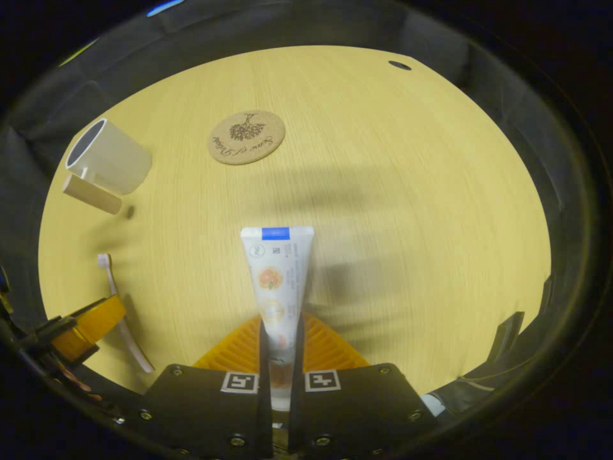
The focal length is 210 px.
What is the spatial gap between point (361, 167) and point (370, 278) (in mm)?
124

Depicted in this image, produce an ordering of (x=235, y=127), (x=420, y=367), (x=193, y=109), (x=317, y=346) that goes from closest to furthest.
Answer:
(x=317, y=346)
(x=420, y=367)
(x=235, y=127)
(x=193, y=109)

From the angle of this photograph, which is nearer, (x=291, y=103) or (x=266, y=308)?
(x=266, y=308)

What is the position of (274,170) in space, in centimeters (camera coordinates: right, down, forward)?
(-3.1, -6.8, 19.8)

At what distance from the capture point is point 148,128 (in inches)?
9.23

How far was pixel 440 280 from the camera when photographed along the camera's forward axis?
0.168 m

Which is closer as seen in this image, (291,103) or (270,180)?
(270,180)

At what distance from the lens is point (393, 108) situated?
0.225 m

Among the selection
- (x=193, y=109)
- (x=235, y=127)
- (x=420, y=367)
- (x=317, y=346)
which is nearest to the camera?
(x=317, y=346)

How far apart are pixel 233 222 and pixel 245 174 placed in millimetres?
59

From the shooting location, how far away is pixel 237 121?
21.3 centimetres

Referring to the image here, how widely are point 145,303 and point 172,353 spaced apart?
72 millimetres

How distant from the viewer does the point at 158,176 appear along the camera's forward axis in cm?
20.4

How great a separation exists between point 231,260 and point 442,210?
224 millimetres

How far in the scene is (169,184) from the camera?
199 millimetres

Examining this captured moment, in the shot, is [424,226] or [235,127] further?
[235,127]

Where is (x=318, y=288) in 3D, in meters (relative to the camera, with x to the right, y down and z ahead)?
(0.012, 0.056, 0.169)

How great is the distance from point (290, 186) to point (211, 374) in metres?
0.179

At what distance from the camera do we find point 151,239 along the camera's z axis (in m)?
0.183

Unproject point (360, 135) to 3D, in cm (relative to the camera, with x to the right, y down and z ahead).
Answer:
(6.5, -12.3, 20.9)

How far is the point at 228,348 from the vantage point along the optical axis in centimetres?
9.1

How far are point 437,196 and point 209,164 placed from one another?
25.7 centimetres

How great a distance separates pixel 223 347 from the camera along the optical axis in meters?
0.091
